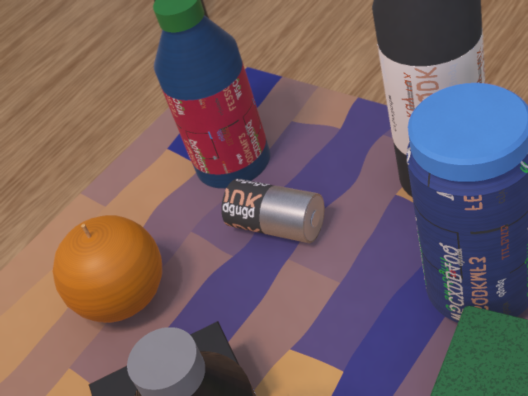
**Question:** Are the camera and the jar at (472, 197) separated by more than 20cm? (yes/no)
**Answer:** Yes

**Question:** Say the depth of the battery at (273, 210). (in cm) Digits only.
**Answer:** 52.5

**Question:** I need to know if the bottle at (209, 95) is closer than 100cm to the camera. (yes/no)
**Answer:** Yes

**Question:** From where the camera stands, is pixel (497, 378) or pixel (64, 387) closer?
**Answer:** pixel (497, 378)

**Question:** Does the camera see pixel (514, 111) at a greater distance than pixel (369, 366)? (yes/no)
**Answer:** No

